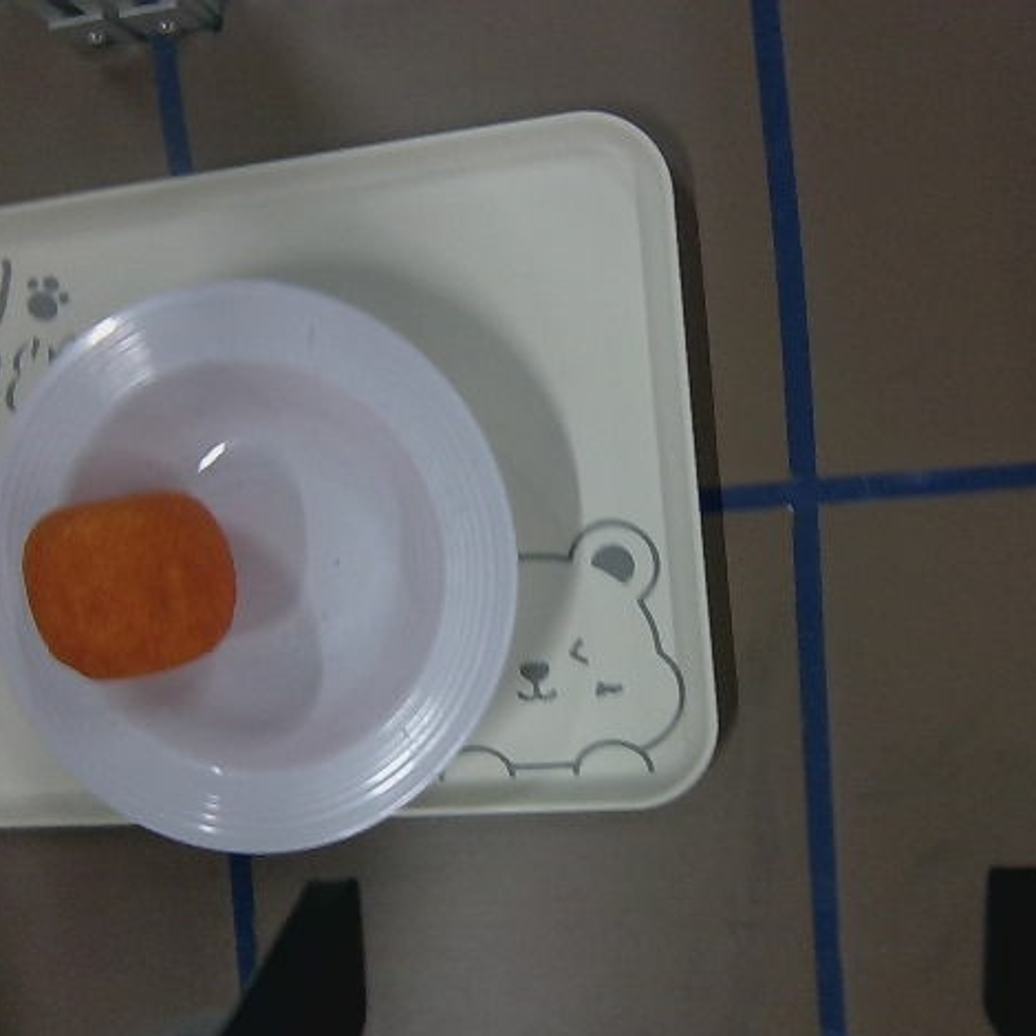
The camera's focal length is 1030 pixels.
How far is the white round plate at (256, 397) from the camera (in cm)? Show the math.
True size ≈ 22.5 cm
Opposite edges: (251, 283), (251, 851)
Size in pixels = 851 - 283 = 568 px
Depth = focal length × true size / size in pixels = 1030 × 22.5 / 568 = 40.8 cm
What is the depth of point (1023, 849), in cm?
38.3
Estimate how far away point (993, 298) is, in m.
0.375
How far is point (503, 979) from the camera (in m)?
0.421
